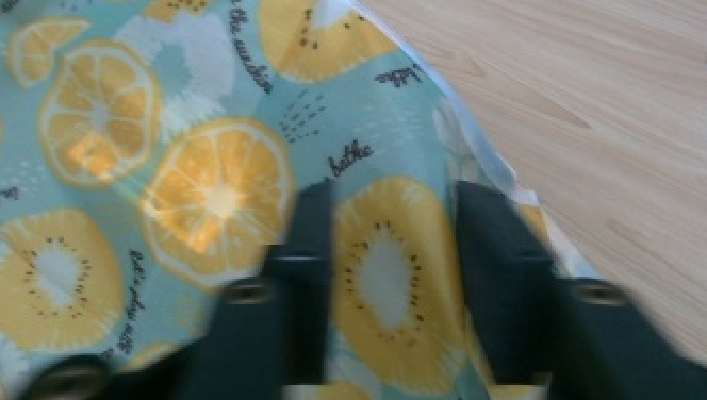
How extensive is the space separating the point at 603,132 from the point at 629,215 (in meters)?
0.055

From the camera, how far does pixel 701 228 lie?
0.792 feet

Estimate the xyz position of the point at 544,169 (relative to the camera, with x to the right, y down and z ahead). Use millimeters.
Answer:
(109, -18, 263)

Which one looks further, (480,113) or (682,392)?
(480,113)

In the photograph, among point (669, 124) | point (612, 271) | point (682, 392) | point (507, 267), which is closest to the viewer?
point (682, 392)

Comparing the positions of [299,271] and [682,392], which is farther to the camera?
[299,271]

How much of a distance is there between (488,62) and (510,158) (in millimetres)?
75

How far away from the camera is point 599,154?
0.266 meters

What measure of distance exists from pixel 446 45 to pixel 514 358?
0.269 metres

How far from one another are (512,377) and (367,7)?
30.5 cm

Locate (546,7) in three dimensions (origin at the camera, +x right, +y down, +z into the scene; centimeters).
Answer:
(13.8, -13.8, 32.6)

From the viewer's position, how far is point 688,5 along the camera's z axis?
32.1 centimetres

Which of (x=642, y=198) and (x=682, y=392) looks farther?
(x=642, y=198)

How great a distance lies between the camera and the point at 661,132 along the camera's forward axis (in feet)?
0.889

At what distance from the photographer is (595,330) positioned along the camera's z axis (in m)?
0.062

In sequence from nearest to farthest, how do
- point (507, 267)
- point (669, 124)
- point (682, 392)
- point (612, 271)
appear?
point (682, 392) → point (507, 267) → point (612, 271) → point (669, 124)

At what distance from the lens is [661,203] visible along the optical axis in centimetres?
25.0

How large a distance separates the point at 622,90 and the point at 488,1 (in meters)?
0.113

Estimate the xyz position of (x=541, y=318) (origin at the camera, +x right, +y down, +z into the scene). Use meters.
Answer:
(0.032, 0.020, 0.079)

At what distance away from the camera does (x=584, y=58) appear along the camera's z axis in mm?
301

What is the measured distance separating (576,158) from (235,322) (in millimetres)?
251

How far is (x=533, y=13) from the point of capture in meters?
0.323

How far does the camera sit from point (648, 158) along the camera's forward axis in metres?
0.263
